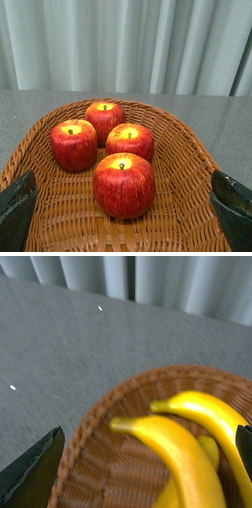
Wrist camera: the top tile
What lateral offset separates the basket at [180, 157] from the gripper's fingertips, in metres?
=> 0.103m right
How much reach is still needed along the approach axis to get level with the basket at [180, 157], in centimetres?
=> 15.6cm
